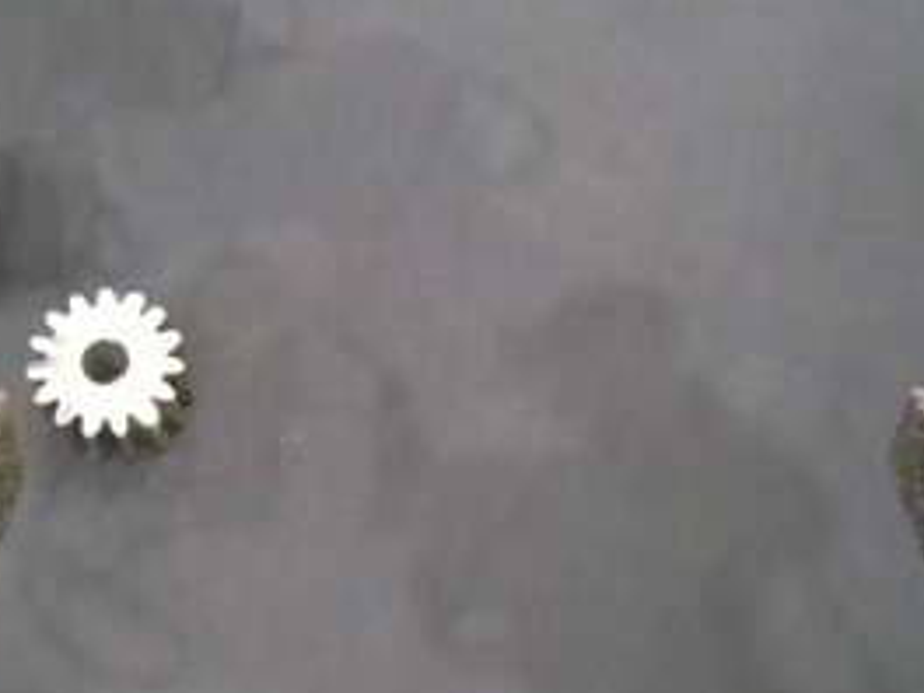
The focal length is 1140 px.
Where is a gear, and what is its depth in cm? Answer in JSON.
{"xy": [106, 376], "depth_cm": 38.6}
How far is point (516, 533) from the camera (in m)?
0.385
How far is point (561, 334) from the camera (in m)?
0.403
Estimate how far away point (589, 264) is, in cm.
41.0
